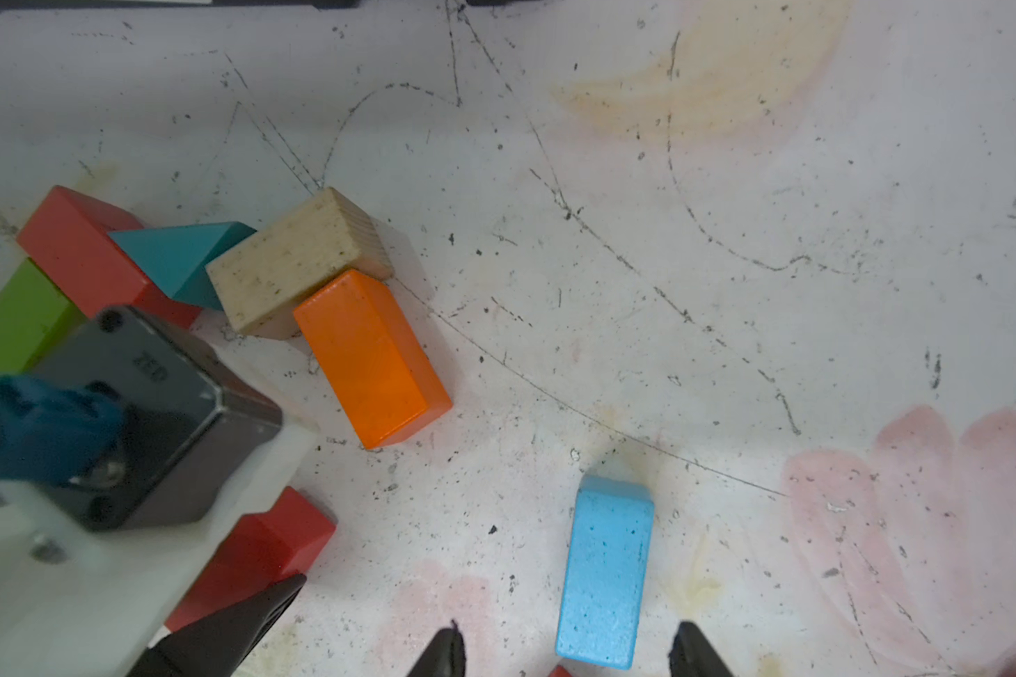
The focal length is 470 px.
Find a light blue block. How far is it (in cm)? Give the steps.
Location: (616, 510)
Endpoints: (567, 566), (643, 577)
Apparent size = sqrt((643 - 567)^2 + (577 - 566)^2) = 77 px
Real size: about 2.8 cm
Distance = focal length * real size / apparent size = 470 * 2.8 / 77 = 17.1 cm
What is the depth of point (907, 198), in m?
0.189
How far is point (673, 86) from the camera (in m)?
0.199
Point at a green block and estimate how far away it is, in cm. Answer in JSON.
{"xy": [32, 316], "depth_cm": 19.3}
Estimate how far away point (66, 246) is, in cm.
19.1
